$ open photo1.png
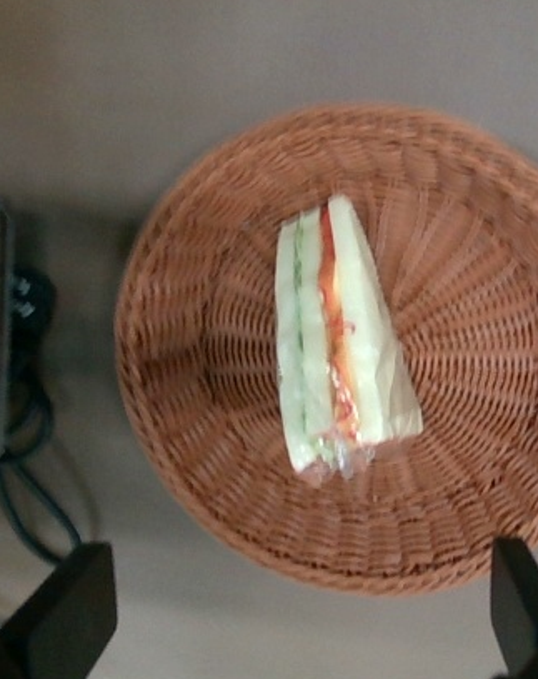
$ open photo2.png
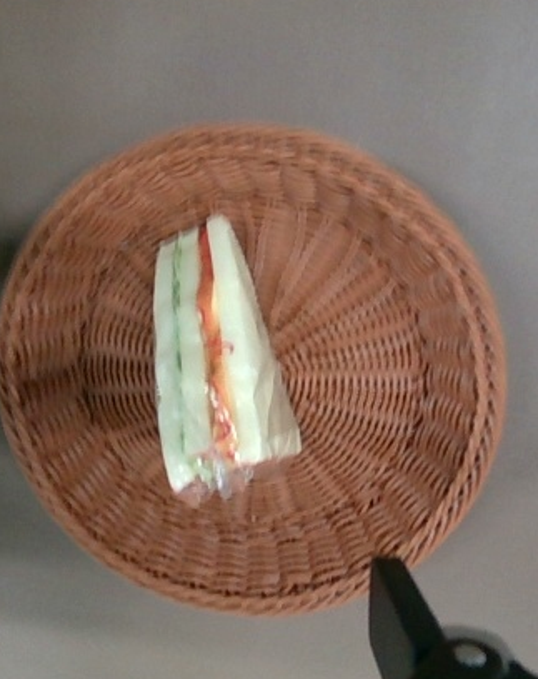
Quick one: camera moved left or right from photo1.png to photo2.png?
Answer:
right
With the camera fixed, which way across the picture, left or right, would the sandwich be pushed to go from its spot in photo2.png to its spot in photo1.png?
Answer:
right
